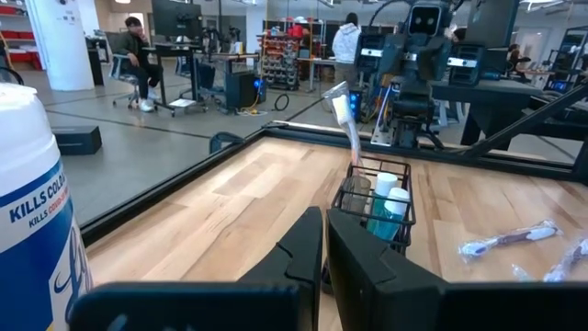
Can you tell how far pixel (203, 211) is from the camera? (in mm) 430 millimetres
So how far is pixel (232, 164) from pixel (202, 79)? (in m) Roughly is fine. 3.64 metres
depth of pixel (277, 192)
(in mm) 504 millimetres
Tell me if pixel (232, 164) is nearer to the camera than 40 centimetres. no
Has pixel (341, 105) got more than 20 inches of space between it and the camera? no
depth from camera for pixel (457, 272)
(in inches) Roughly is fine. 14 inches
